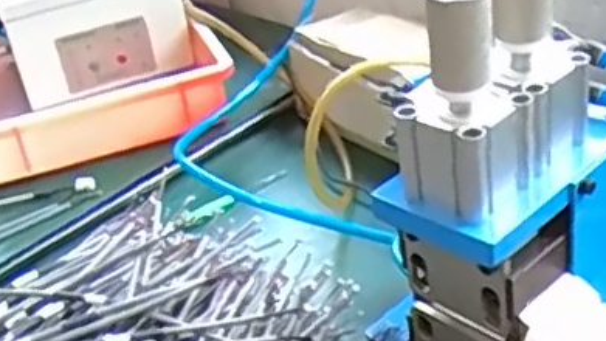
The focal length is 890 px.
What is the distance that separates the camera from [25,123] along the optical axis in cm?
76.8

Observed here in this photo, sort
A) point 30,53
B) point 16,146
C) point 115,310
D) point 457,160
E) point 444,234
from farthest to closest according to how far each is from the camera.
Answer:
1. point 30,53
2. point 16,146
3. point 115,310
4. point 444,234
5. point 457,160

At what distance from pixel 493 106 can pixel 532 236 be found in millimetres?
69

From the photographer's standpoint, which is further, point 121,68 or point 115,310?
point 121,68

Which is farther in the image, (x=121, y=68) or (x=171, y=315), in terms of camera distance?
(x=121, y=68)

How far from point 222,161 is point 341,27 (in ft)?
0.55

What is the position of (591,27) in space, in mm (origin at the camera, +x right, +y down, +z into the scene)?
(244, -121, 750)

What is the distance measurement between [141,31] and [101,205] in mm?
216

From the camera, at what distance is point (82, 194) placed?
2.496 ft

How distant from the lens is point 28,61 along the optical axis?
2.833ft

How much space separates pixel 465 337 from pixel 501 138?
138 millimetres

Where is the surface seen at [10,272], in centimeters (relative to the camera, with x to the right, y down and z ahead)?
(-21.8, 7.6, 67.3)

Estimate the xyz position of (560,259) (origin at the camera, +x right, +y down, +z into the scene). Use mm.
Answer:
(141, 49, 489)

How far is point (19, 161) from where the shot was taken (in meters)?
0.78

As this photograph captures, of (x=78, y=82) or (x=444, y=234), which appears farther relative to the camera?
(x=78, y=82)

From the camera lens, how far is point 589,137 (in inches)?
20.01

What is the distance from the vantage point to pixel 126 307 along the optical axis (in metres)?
0.53

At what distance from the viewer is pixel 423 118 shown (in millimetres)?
443

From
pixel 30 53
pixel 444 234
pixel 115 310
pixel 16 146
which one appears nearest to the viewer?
pixel 444 234

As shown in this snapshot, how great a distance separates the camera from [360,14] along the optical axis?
0.86 m

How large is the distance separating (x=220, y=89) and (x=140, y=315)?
0.33m

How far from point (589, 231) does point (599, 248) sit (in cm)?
1.9

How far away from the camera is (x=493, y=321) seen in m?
0.49
